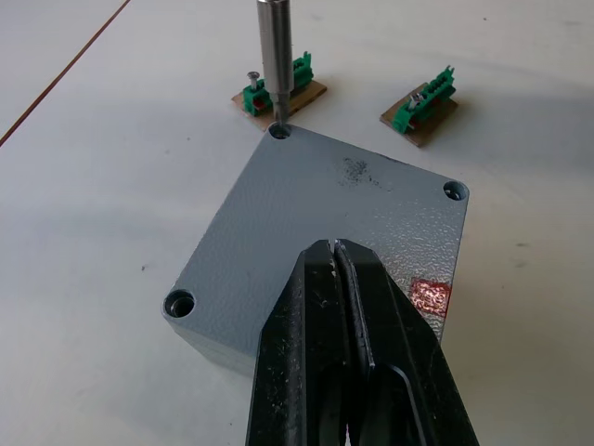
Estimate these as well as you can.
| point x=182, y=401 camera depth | 13.2 centimetres. |
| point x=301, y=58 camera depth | 21.1 centimetres. |
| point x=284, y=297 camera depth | 7.9 centimetres. |
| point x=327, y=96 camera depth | 21.8 centimetres. |
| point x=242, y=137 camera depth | 19.7 centimetres. |
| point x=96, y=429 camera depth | 12.5 centimetres. |
